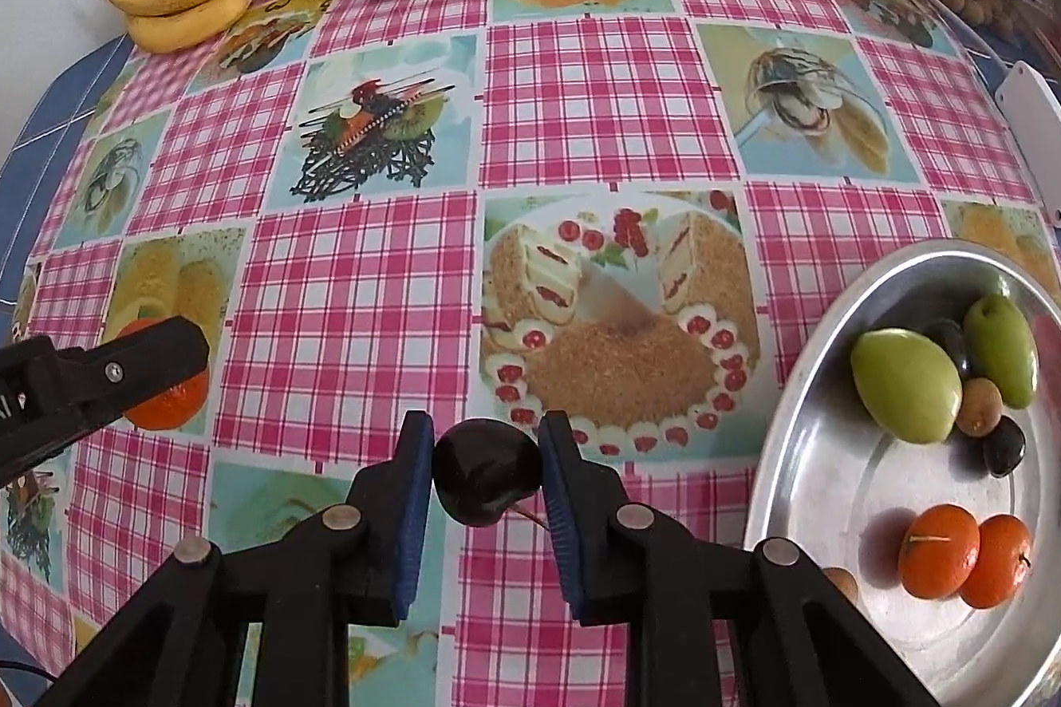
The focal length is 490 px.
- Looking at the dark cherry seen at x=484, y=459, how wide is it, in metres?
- approximately 0.027 metres
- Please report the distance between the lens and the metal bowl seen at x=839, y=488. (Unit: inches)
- approximately 5.4 inches
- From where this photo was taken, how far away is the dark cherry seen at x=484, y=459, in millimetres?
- approximately 111 millimetres
